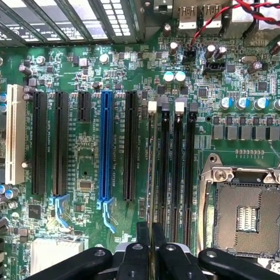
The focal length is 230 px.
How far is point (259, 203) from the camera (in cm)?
18.1
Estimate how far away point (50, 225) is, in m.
0.207
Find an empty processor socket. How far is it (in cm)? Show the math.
Position in the image: (248, 216)
Edges: (246, 255), (250, 183)
Size in pixels = sqrt((250 - 246)^2 + (255 - 183)^2) = 72 px
True size ≈ 5.8 cm
Distance = focal length * true size / size in pixels = 230 * 5.8 / 72 = 18.5 cm
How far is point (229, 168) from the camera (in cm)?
18.1
